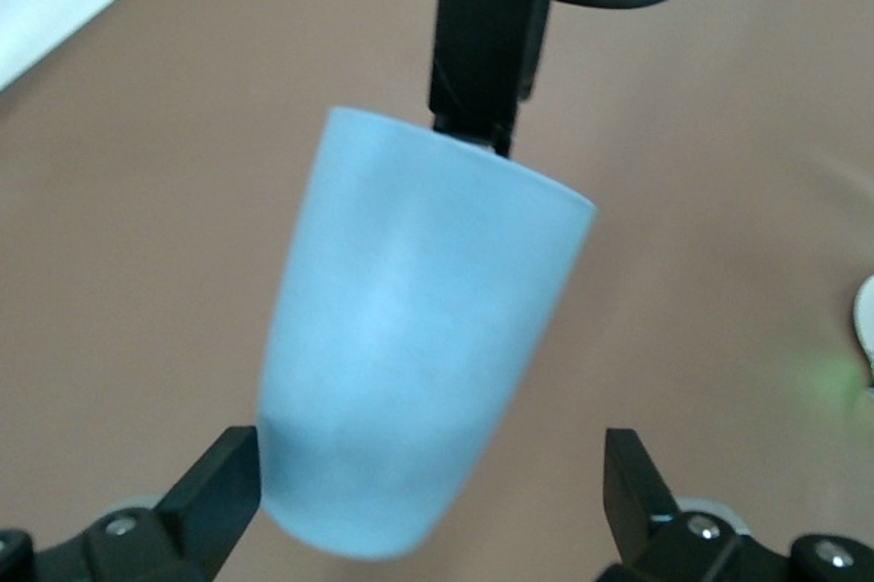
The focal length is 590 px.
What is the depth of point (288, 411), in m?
0.137
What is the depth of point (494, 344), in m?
0.130
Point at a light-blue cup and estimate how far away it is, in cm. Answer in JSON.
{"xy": [435, 249], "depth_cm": 12.2}
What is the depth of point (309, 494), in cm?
13.7
